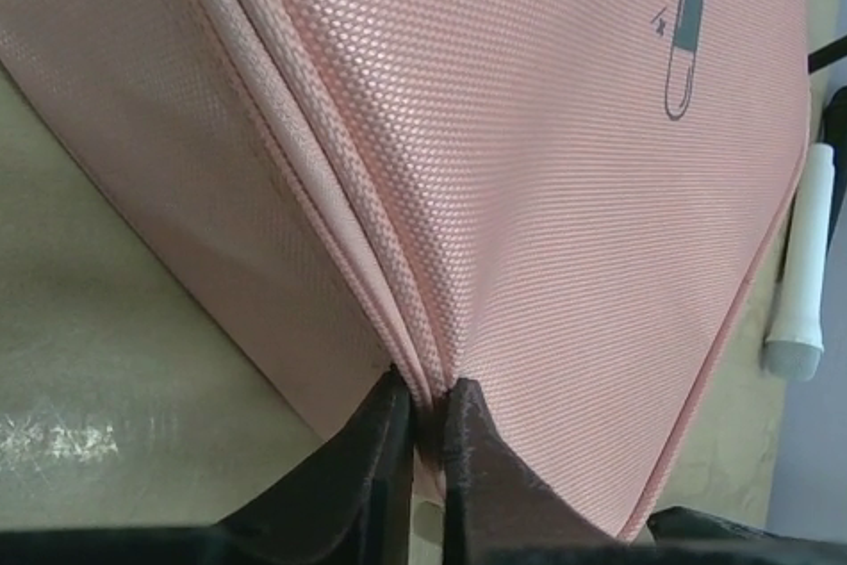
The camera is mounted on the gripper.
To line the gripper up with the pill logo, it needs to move 0.071 metres to the right.
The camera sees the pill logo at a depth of 0.195 metres.
